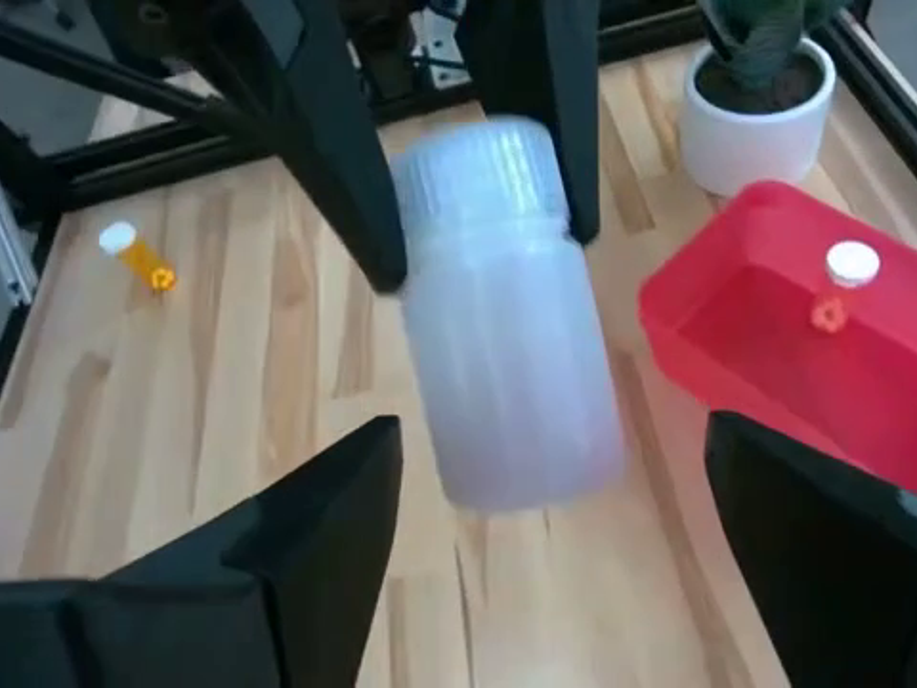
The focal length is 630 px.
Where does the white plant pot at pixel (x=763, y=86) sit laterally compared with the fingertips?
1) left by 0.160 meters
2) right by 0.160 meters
2
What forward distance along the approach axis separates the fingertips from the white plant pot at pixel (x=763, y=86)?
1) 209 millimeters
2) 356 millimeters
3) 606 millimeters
2
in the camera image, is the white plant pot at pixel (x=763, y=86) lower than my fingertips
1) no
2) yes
1
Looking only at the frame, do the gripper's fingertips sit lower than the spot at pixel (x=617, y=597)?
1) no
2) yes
1
